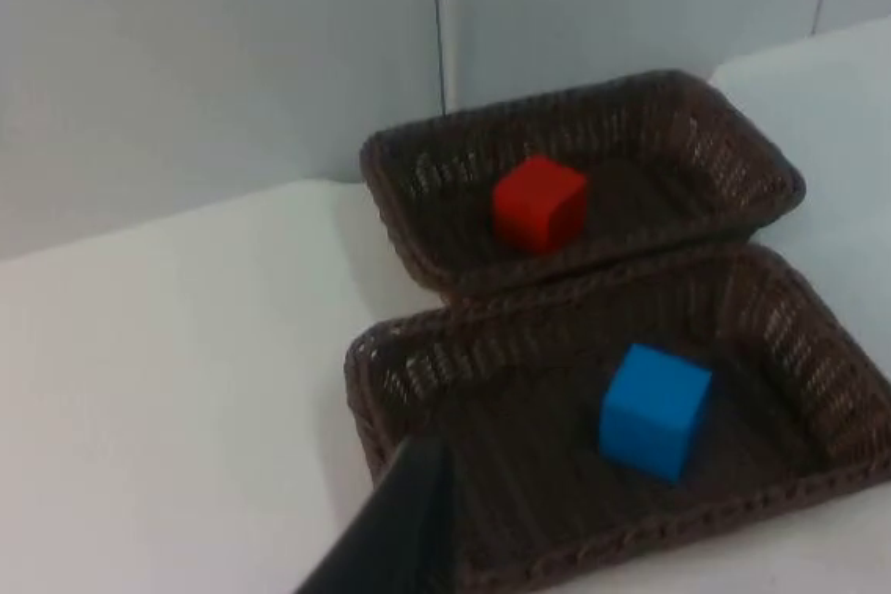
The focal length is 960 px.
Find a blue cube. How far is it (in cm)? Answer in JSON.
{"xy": [653, 405], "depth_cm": 54.2}
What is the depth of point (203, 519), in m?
0.567
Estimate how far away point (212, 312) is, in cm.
69.5
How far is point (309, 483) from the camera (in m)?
0.584
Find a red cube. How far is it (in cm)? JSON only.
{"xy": [538, 202], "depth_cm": 67.1}
